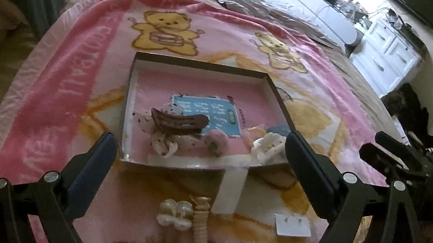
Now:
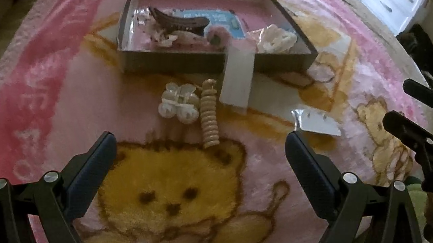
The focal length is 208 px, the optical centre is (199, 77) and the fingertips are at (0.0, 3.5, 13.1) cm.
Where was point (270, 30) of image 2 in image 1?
[265, 139]
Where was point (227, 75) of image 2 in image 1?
[221, 191]
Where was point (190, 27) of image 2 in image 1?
[189, 129]
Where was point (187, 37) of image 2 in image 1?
[186, 142]
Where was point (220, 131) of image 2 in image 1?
[209, 237]
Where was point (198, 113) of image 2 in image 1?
[192, 223]
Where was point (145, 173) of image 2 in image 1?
out of view
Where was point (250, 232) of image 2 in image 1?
out of view
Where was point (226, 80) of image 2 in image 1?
[219, 195]
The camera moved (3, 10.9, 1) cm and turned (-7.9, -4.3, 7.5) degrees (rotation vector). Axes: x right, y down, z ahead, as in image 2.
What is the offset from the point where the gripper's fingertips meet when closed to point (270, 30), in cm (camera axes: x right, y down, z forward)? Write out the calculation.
Match in image 1: (265, 139)
Lens distortion: too large to triangulate
Depth by eye: about 29.5 cm
Right of the camera: about 10.7 cm
Down from the camera: about -7.1 cm
Offset = (right, down, depth) - fingertips = (10.7, -7.1, 29.5) - (0.0, 3.5, 13.1) = (10.7, -10.6, 16.4) cm
Would closing now pinch that exact spot? no
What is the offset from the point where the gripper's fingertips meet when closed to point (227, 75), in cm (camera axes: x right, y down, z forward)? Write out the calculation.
Match in image 1: (221, 191)
Lens distortion: too large to triangulate
Depth by eye: about 24.0 cm
Right of the camera = (x - centre x) * depth / focal length = (227 - 199) * 24.0 / 208 = 3.2 cm
Down from the camera = (y - centre y) * depth / focal length = (75 - 77) * 24.0 / 208 = -0.2 cm
Offset = (right, down, depth) - fingertips = (3.2, -0.2, 24.0) - (0.0, 3.5, 13.1) = (3.2, -3.7, 10.9) cm
Would closing now pinch that exact spot? no
